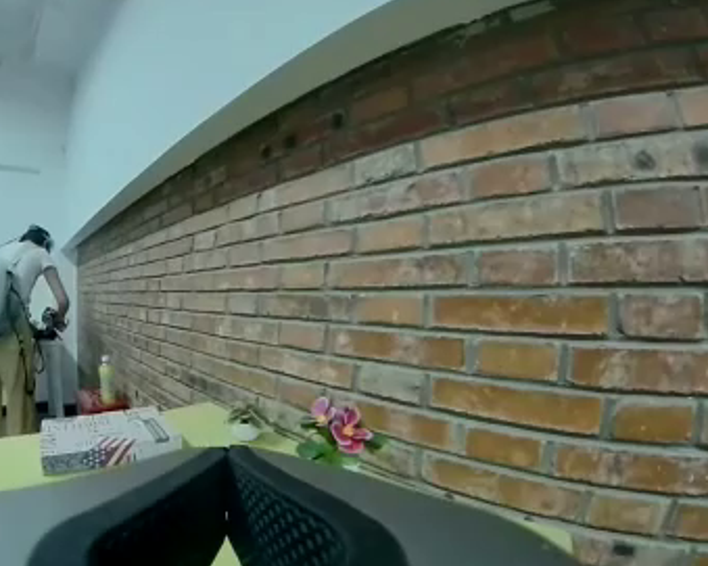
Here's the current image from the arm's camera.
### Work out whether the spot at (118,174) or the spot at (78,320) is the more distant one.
Looks like the spot at (78,320).

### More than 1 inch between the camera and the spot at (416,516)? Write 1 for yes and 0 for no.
1

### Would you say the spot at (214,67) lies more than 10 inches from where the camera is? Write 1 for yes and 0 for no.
1

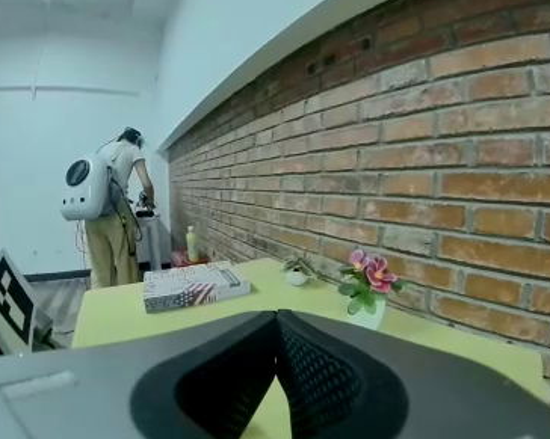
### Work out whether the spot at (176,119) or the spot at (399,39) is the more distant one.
Looks like the spot at (176,119).

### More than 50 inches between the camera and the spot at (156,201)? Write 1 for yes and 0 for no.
1

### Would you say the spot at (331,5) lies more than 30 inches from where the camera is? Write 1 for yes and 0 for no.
0

